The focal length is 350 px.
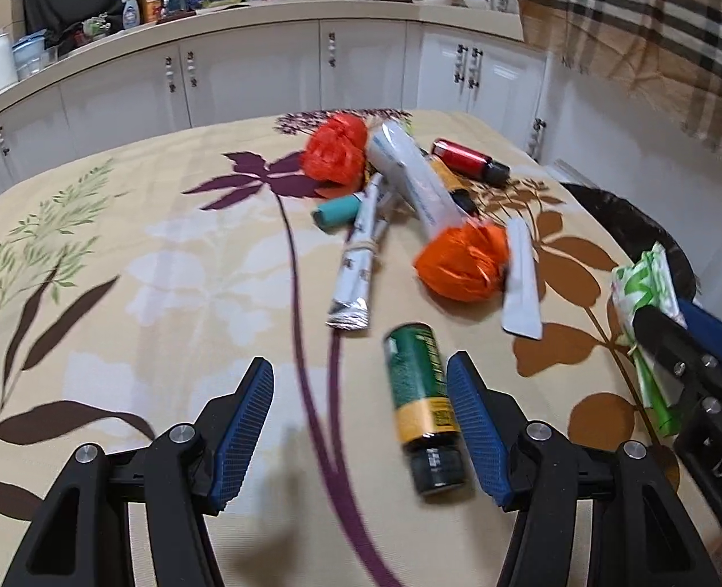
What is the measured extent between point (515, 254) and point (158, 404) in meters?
0.209

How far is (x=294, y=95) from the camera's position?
3.220ft

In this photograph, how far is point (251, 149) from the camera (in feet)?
1.059

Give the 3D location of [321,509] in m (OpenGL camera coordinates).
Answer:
(-0.014, -0.080, -0.112)

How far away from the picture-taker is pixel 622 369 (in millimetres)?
150

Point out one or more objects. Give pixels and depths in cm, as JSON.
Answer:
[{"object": "green bottle", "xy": [421, 410], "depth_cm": 12.3}]

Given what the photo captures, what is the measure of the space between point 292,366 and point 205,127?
37.1cm

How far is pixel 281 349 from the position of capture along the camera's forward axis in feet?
0.534

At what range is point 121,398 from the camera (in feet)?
0.443

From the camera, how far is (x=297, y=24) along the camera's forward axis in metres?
0.809

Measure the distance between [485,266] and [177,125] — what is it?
1.109 metres

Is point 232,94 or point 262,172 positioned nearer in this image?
point 262,172

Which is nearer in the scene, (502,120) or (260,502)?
(260,502)

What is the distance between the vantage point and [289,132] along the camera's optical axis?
0.351 metres

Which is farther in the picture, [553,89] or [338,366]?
[553,89]

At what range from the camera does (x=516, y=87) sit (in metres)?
0.652

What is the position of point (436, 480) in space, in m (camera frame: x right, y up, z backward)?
(0.026, -0.066, -0.109)

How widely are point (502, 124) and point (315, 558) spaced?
2.946 feet
